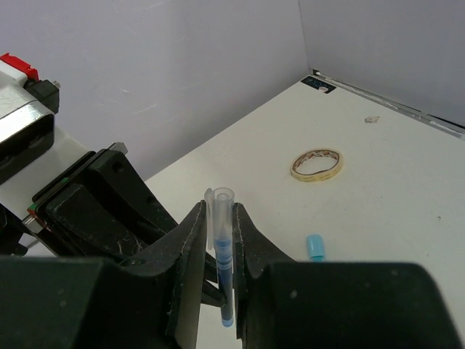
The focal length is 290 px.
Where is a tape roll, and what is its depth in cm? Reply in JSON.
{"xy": [323, 174], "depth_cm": 55.9}
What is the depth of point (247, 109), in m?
0.832
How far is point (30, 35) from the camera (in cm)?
51.1
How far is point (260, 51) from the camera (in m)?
0.752
